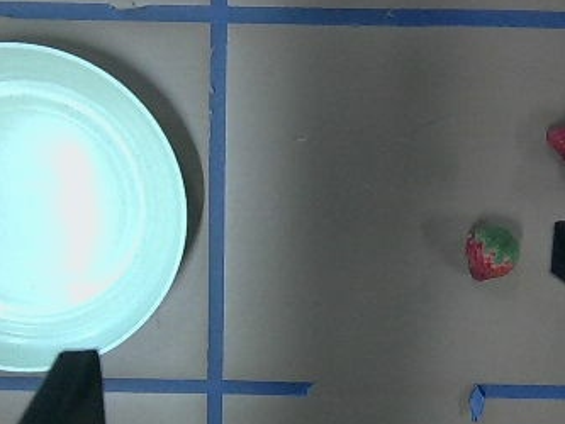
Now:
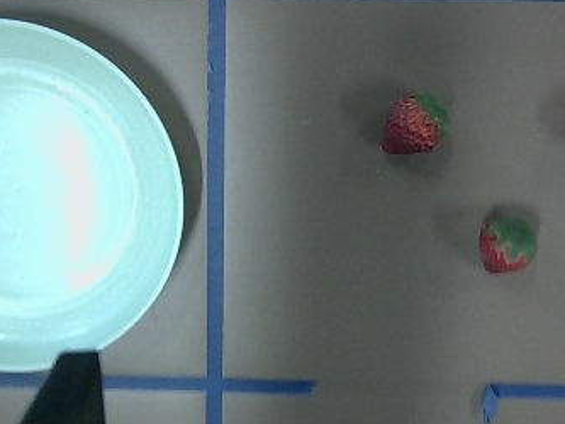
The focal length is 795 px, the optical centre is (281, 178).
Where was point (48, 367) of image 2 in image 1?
[51, 366]
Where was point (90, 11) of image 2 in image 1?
[101, 36]
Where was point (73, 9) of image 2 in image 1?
[85, 34]
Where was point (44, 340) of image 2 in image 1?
[53, 343]
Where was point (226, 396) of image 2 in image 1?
[226, 397]
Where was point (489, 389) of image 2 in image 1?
[476, 389]
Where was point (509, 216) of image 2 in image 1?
[494, 225]
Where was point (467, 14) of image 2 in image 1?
[450, 39]
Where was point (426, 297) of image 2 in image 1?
[415, 303]
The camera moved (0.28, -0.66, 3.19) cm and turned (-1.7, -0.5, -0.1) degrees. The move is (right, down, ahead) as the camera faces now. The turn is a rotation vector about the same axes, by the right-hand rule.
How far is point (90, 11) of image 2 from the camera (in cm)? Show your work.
Same point in image 1: (101, 36)
Lens distortion: small
Without the rotation = (101, 36) rotated by (1.7, 0.5, 0.1) degrees = (108, 12)
Shift in x = 108 - 90 = 18 px
Pixels from centre = 108 - 281 = -173 px
Depth = (focal length × move right - pixels from centre × move ahead) / shift = (795 × 0.28 - (-173) × 3.19) / 18 = (222.6 - (-551.87)) / 18 = 774.47 / 18 = 43.0 cm
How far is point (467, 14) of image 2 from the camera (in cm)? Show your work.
Same point in image 1: (450, 39)
Lens distortion: small
Without the rotation = (450, 39) rotated by (1.7, 0.5, 0.1) degrees = (459, 15)
Shift in x = 459 - 467 = -8 px, too small to triangulate
Estimated depth ≈ 43.2 cm
